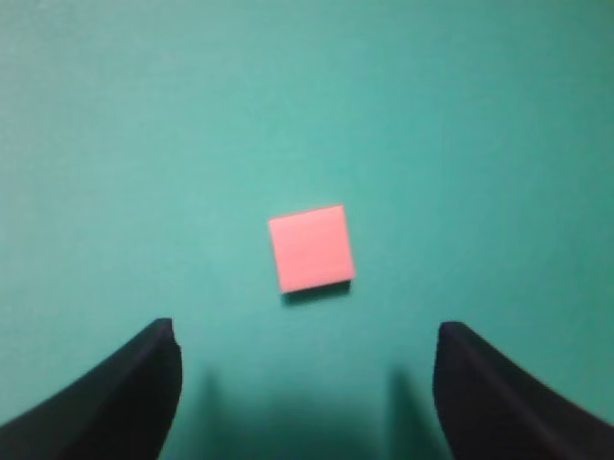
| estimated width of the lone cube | 3cm |
